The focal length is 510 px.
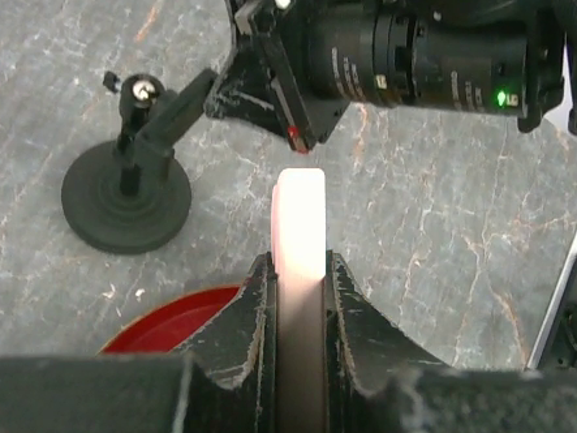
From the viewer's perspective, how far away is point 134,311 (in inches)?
17.53

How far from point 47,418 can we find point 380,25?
0.221m

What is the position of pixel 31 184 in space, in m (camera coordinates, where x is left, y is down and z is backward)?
(0.230, -0.029, -0.465)

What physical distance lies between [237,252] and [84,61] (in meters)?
0.254

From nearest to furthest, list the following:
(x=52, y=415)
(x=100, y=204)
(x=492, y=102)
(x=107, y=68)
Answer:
1. (x=52, y=415)
2. (x=492, y=102)
3. (x=100, y=204)
4. (x=107, y=68)

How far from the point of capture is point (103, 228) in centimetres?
45.0

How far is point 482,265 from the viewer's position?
0.553 metres

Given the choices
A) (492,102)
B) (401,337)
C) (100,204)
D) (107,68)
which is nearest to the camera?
(401,337)

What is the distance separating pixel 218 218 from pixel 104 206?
0.103 m

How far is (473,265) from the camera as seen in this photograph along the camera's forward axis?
55.0cm

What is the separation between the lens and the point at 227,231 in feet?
1.622

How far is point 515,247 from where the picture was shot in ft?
1.881

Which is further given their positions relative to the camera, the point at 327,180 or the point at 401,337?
the point at 327,180

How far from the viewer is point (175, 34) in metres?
0.568

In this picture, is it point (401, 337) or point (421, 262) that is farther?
point (421, 262)

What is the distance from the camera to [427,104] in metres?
0.232

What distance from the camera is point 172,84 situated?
0.543m

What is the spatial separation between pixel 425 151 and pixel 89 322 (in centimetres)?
40.0

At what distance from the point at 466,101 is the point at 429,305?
0.339m

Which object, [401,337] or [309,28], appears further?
[309,28]

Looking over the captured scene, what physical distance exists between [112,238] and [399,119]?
35.0cm

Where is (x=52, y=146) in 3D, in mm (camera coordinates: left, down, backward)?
(220, -65, -483)

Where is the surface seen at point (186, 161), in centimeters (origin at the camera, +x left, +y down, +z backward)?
(10.1, -5.5, -51.2)
